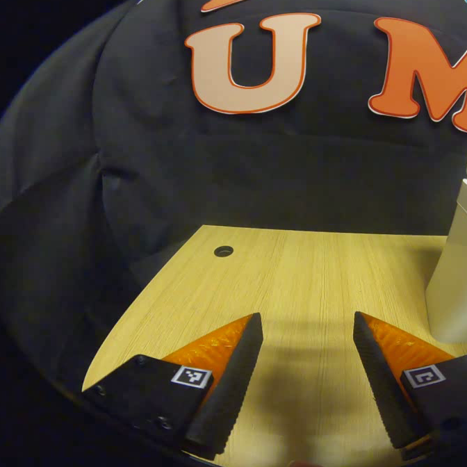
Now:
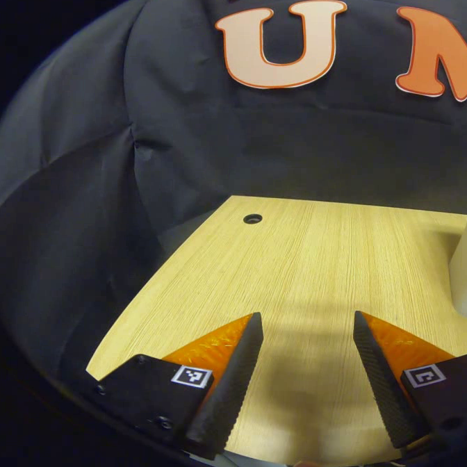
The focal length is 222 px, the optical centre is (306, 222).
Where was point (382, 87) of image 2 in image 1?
[354, 110]
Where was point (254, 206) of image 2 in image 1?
[225, 237]
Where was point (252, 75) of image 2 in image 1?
[219, 99]
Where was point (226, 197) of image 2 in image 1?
[195, 227]
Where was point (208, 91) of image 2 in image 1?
[174, 116]
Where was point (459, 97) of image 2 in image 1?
[435, 117]
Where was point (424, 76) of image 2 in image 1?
[399, 96]
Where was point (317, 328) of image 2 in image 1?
[291, 365]
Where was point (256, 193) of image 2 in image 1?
[225, 223]
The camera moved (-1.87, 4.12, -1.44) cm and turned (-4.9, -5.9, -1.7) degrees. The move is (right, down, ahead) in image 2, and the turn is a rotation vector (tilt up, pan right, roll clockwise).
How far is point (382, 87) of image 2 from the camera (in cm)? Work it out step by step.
In image 1: (354, 110)
Lens distortion: too large to triangulate
Estimated depth: about 39.4 cm
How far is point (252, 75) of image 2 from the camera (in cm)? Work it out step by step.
In image 1: (219, 99)
Lens distortion: too large to triangulate
Estimated depth: about 40.2 cm
